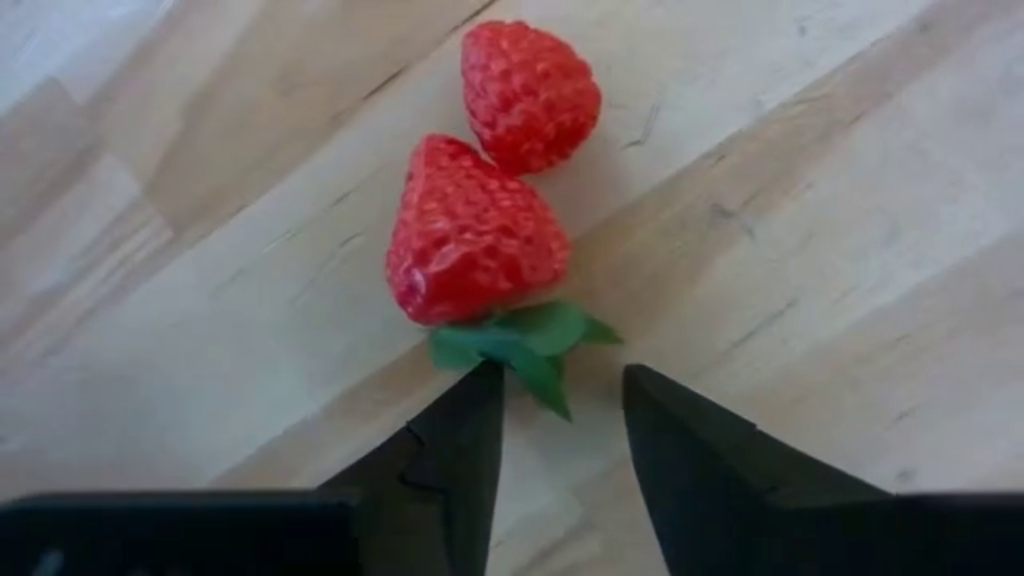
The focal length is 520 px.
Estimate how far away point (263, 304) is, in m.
0.11
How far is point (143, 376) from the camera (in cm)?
11.7
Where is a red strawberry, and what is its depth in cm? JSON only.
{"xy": [532, 93], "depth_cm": 8.3}
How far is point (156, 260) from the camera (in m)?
0.11
